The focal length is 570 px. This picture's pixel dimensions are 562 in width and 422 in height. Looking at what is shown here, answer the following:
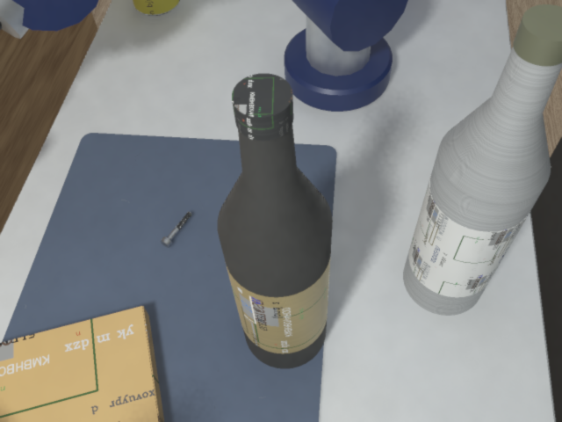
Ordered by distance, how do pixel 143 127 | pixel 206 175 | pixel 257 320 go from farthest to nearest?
pixel 143 127 → pixel 206 175 → pixel 257 320

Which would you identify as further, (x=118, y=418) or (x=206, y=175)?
(x=206, y=175)

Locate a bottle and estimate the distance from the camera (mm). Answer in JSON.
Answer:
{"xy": [275, 231], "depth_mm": 336}

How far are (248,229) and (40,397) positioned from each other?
0.899 ft

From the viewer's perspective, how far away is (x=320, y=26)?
59.1 cm

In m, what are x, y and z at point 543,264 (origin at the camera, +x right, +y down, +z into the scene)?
(0.608, 0.123, 1.315)

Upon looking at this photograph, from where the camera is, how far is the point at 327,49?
63.5 cm

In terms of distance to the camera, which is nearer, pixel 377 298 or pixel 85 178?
pixel 377 298

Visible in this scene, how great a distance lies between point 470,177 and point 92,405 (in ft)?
1.154

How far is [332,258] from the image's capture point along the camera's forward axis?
0.570 meters

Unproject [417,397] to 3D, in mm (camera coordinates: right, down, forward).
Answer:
(118, 161, 492)

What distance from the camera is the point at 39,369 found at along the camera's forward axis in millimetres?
494

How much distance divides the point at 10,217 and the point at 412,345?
0.438 meters

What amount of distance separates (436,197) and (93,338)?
32.1cm

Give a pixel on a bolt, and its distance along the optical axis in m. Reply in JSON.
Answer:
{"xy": [176, 230], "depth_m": 0.584}

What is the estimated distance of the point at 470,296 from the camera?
0.501 metres

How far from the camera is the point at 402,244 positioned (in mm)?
576

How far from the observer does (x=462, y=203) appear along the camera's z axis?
0.392 m

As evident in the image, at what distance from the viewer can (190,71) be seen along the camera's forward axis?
0.729 meters
